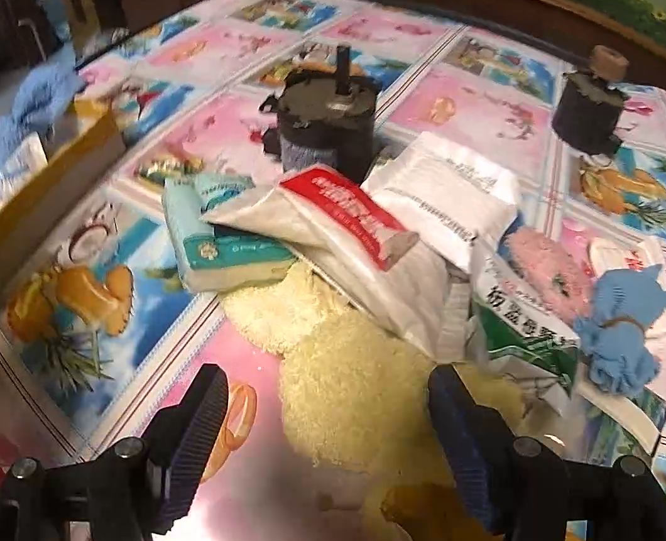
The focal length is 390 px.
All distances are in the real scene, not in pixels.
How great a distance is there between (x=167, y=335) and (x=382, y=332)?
110 mm

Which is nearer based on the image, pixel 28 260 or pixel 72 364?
pixel 72 364

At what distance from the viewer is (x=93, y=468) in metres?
0.064

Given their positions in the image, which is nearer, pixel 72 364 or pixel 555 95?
pixel 72 364

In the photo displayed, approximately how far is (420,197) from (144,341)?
0.159 meters

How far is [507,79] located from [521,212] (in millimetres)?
214

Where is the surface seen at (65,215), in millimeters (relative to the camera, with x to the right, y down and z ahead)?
(-197, -41, 234)

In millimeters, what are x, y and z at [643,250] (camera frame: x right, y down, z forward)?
(214, -14, 204)

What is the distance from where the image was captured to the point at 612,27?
0.717 metres

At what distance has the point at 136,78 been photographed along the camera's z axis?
35.3 cm

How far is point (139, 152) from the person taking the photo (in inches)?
10.68

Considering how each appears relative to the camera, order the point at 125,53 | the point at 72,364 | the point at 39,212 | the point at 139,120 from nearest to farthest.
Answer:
the point at 72,364, the point at 39,212, the point at 139,120, the point at 125,53

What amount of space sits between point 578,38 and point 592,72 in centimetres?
88.7

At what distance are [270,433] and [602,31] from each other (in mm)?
1244

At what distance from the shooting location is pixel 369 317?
14.8cm

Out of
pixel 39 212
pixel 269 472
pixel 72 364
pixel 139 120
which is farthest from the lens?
pixel 139 120

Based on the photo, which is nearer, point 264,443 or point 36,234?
point 264,443

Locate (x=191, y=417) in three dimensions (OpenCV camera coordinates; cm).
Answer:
(-3.5, 3.7, 8.8)

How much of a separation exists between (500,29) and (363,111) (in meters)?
0.428

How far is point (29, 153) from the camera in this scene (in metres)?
0.230

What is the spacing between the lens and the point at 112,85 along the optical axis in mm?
348

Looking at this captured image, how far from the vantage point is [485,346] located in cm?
13.3

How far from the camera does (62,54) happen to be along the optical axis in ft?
7.753
